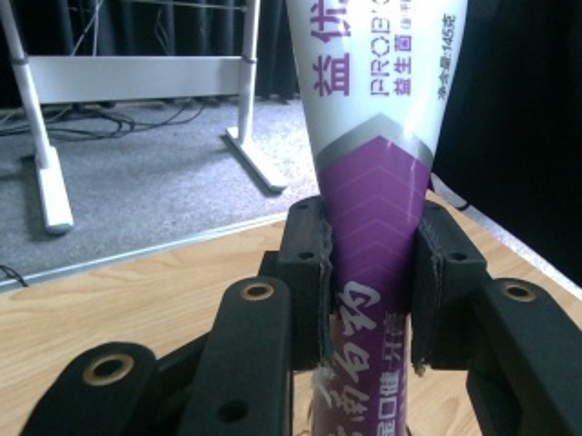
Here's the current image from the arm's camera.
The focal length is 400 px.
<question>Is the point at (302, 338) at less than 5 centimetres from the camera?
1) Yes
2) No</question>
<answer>2</answer>
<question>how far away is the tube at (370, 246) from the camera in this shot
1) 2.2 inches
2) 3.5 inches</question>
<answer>2</answer>
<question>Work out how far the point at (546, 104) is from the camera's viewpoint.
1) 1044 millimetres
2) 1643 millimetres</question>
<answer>1</answer>
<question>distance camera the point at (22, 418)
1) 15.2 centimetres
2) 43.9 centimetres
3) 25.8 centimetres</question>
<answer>3</answer>
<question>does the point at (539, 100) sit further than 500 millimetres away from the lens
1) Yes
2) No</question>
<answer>1</answer>
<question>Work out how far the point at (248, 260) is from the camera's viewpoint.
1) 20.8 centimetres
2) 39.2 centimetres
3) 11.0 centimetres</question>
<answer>2</answer>
